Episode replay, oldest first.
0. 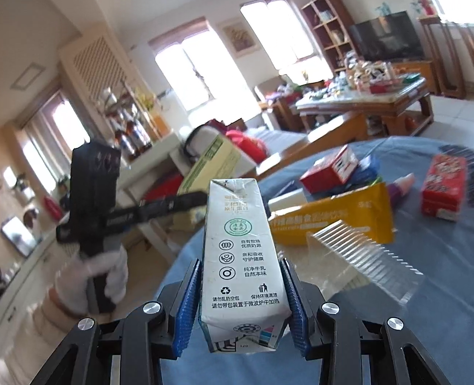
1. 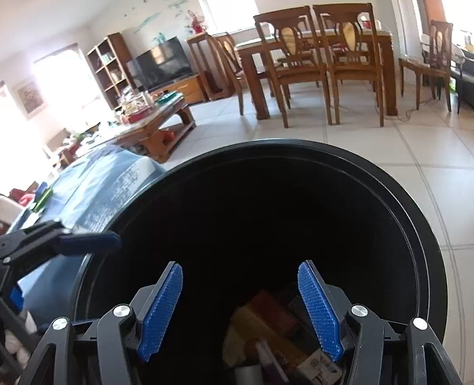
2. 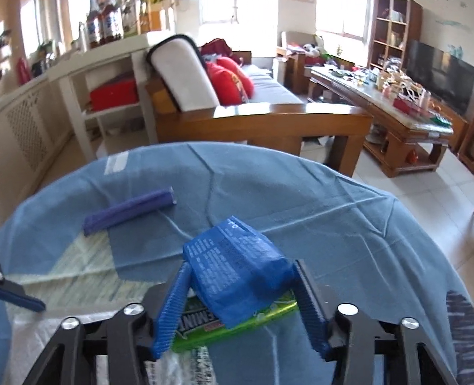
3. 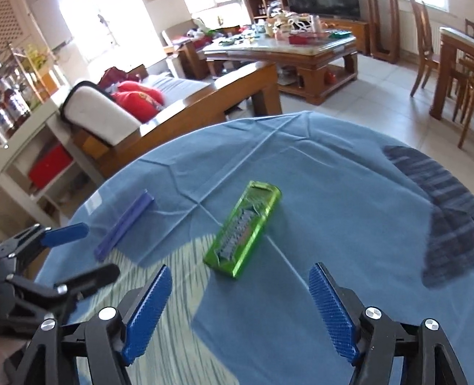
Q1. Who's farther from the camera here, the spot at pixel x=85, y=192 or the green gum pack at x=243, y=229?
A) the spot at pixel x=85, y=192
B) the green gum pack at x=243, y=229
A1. A)

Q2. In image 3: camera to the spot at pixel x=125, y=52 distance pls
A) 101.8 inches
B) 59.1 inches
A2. A)

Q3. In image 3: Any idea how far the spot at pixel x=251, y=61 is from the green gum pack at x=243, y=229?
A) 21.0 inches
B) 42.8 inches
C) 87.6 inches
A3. C)

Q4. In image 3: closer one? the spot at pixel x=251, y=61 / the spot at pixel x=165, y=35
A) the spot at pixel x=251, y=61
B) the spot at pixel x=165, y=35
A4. A)

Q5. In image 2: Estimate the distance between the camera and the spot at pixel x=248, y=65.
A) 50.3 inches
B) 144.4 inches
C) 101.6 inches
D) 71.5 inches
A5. C)

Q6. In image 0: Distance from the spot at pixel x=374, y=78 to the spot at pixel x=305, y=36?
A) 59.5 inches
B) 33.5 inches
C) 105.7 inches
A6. C)

